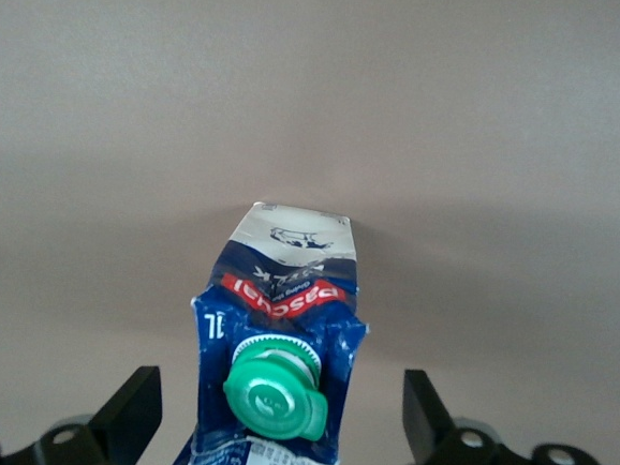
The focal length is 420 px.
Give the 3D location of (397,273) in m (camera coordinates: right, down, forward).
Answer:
(0.069, 0.033, 0.328)

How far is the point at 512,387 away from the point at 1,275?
43.8 cm

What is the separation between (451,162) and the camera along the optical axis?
0.305 metres

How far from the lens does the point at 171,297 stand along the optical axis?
34.2cm

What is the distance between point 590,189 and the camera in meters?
0.305

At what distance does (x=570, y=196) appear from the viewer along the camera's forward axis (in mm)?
307

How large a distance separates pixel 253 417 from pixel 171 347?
9.26 inches

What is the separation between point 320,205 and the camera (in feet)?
1.041

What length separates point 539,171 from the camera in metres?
0.304

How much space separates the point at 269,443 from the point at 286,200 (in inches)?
7.70

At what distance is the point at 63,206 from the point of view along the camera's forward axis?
0.326 m

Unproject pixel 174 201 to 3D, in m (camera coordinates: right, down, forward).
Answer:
(-0.105, -0.024, 0.322)

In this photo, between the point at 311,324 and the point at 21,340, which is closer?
the point at 311,324

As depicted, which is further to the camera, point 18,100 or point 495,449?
point 18,100

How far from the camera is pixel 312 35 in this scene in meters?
0.287

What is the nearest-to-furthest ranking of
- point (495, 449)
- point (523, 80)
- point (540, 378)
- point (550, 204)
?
point (495, 449) < point (523, 80) < point (550, 204) < point (540, 378)

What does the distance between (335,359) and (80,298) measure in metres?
0.281

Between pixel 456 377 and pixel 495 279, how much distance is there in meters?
0.092

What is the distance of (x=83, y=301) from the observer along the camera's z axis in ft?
1.137

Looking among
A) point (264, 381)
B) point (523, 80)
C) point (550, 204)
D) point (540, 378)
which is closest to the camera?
point (264, 381)

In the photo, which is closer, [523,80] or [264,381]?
[264,381]

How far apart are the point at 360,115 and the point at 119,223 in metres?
0.205

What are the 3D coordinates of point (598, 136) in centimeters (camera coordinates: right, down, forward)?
(20.9, -7.0, 29.6)
